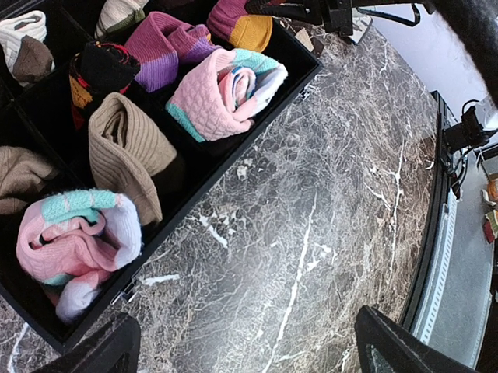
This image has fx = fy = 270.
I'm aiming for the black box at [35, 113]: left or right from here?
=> Pretty sure it's left.
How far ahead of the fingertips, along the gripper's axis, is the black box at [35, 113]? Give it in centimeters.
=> Estimated 11.8 cm.
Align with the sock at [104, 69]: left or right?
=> left
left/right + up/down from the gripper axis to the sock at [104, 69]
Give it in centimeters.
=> Aligning the claw with the sock at [104, 69] in the gripper's own frame takes 9.3 cm to the left and 9.8 cm up.
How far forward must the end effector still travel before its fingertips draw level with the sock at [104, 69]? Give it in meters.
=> Approximately 0.102 m.
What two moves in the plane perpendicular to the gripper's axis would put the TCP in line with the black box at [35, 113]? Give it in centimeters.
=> It's 17.6 cm to the left and 7.4 cm up.
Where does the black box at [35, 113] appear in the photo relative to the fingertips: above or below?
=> The black box at [35, 113] appears above the fingertips in the photo.
